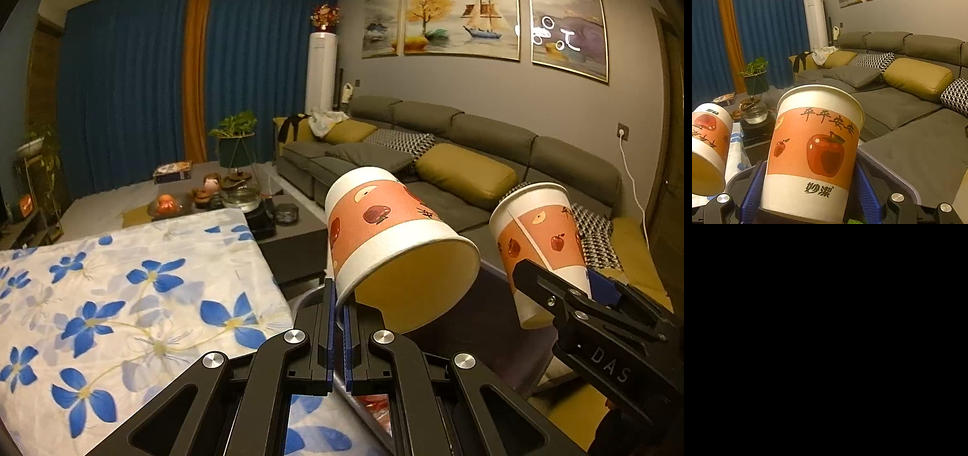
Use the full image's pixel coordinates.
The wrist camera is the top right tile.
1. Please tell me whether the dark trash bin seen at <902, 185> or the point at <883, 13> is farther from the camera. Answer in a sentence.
Ranking the dark trash bin seen at <902, 185> and the point at <883, 13> by depth, the farther comes out as the point at <883, 13>.
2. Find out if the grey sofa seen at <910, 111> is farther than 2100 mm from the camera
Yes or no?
no
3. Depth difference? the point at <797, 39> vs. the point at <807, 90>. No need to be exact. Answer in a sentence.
Subtracting the depth of the point at <807, 90> from that of the point at <797, 39> gives 3075 mm.
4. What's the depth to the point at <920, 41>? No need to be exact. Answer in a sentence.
The point at <920, 41> lies at roughly 1481 mm from the camera.
